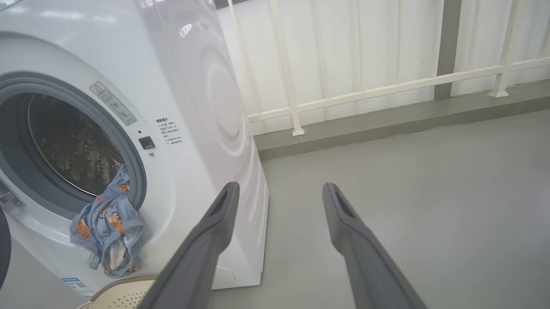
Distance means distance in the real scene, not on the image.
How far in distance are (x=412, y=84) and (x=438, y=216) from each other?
0.869 meters

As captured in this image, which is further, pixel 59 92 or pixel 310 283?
pixel 310 283

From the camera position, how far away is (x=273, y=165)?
1.224m

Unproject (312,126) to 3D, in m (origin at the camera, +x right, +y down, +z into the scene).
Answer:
(0.261, -0.295, 1.398)

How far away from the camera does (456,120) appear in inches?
43.65

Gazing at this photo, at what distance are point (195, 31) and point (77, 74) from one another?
9.29 inches

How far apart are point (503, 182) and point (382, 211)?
0.444m

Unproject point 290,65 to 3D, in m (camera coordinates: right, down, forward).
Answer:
(0.102, -0.620, 1.224)

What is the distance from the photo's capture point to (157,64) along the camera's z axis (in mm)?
302

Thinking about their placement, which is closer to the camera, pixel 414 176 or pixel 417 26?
pixel 414 176

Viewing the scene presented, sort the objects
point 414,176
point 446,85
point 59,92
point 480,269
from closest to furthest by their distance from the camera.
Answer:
point 59,92 < point 480,269 < point 414,176 < point 446,85

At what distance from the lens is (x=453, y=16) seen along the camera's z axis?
1010 millimetres

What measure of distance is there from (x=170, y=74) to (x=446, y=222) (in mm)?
815

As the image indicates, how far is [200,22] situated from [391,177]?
33.79 inches

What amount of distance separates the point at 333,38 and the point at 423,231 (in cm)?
106.5

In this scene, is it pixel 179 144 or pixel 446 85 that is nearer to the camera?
pixel 179 144

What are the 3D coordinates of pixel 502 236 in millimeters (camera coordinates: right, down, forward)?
(629, 180, 539)

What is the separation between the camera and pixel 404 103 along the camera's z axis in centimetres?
133.2

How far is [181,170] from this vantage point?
38.9cm

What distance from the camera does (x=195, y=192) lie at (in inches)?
16.31

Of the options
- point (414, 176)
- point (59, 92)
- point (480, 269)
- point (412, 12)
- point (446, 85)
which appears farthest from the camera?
point (446, 85)

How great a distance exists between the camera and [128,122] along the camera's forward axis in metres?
0.366

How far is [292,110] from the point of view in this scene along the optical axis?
50.00 inches
